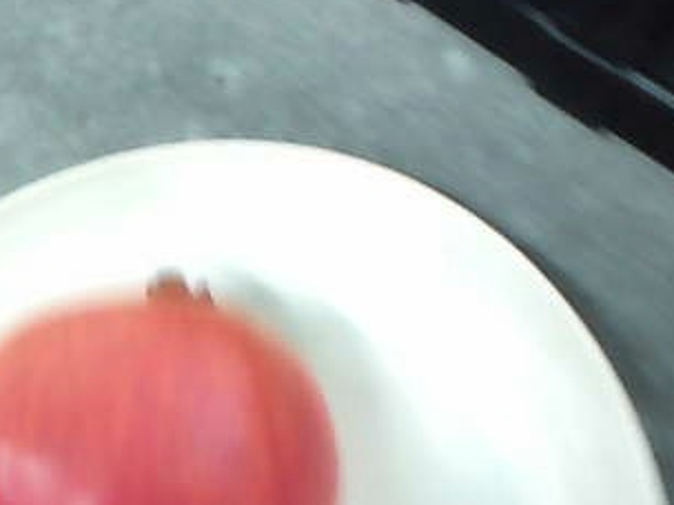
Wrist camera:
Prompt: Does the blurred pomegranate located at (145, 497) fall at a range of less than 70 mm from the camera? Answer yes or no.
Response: No.

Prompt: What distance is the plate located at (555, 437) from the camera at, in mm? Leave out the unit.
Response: 215

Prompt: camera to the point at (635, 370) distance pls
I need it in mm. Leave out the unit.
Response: 233

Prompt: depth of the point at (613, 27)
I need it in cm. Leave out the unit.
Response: 23.3

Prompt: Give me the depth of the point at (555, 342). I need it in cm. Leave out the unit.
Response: 21.6

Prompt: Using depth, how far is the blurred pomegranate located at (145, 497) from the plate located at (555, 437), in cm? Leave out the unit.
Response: 9.2

